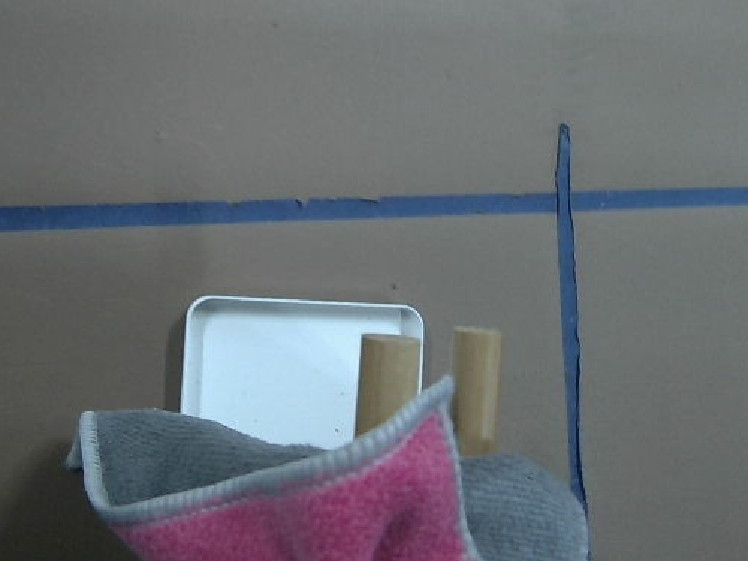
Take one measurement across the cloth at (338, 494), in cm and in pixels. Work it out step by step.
True span ≈ 12.3 cm
Endpoints: (87, 494), (570, 494)
Span in pixels = 570 − 87 = 483 px
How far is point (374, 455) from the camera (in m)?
0.131
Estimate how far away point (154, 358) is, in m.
0.291
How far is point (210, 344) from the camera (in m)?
0.296
